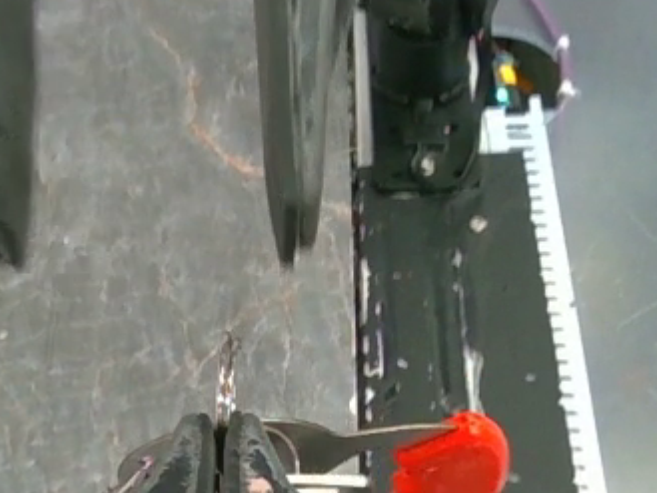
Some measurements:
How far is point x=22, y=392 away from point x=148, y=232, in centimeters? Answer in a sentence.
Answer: The 3D distance between point x=22, y=392 and point x=148, y=232 comes to 13.6cm.
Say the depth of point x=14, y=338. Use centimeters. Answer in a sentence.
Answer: Point x=14, y=338 has a depth from the camera of 53.0cm.
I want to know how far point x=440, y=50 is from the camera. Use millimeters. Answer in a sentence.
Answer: The z-distance from the camera to point x=440, y=50 is 572mm.
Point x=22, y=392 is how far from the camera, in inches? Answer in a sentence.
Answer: The camera is separated from point x=22, y=392 by 20.0in.
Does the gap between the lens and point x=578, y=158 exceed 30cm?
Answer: yes
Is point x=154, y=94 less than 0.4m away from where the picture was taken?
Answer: no
